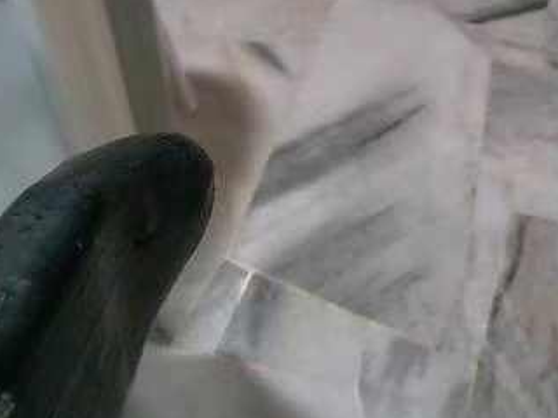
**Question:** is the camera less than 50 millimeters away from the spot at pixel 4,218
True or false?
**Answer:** false

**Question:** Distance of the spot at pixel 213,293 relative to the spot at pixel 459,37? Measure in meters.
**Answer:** about 0.673 meters

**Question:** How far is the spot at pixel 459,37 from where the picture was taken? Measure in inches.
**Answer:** about 49.7 inches

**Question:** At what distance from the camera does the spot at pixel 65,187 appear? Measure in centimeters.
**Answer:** about 7.6 centimeters

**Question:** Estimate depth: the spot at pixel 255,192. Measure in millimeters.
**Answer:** about 1038 millimeters

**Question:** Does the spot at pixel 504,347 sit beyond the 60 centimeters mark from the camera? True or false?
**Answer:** true

